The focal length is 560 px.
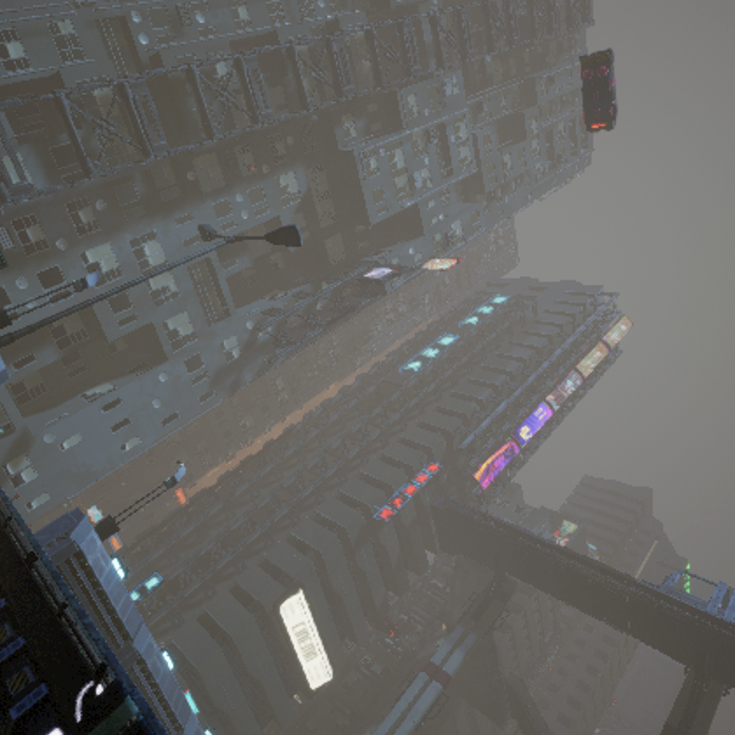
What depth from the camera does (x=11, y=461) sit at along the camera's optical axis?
102 ft

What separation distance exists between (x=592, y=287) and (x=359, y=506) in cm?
4684

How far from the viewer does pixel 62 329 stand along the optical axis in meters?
32.8

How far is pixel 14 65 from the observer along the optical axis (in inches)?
1059

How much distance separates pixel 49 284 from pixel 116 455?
38.0 feet

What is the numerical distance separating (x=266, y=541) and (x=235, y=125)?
108ft

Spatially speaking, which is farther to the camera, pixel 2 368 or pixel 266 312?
pixel 266 312

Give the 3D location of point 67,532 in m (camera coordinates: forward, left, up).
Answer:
(21.03, 11.35, -6.17)

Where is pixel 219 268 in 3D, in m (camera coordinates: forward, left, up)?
(37.82, 10.32, 6.94)

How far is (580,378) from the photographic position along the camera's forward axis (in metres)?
71.0

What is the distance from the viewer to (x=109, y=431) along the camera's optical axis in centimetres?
3460

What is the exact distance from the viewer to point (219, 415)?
67969 millimetres

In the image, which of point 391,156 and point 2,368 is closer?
point 2,368

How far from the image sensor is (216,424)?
67.7 metres

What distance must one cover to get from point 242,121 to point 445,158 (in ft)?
68.0

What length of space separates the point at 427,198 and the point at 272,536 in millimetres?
31642

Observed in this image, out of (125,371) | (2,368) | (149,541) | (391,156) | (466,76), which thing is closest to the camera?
(2,368)

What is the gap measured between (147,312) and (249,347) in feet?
27.4

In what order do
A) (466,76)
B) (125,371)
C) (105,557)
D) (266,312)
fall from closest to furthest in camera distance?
(105,557), (125,371), (266,312), (466,76)

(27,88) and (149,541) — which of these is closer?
(27,88)

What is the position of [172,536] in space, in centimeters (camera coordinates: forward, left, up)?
(4834, 1680, -1427)

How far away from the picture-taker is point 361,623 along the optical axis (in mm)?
52424

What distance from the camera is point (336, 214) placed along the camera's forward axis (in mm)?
44480
